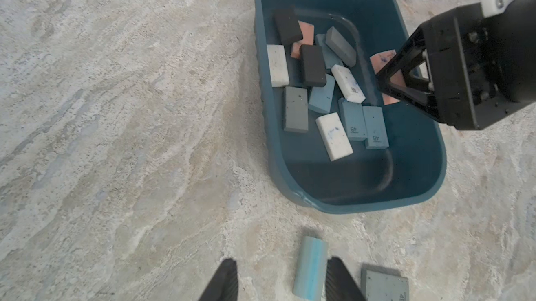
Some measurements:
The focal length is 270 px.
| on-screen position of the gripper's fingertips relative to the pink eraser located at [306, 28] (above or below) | below |
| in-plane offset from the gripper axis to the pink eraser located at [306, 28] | right by 1.1 in, then up by 1.0 in |
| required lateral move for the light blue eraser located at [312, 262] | right |
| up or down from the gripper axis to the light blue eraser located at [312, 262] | down |
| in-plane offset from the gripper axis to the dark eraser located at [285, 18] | right by 0.1 in, then up by 1.4 in |
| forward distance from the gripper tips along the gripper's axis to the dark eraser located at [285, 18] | 10.4 in |
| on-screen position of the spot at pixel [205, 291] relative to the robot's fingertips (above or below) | below |
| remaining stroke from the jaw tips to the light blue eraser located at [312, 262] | 3.6 in |
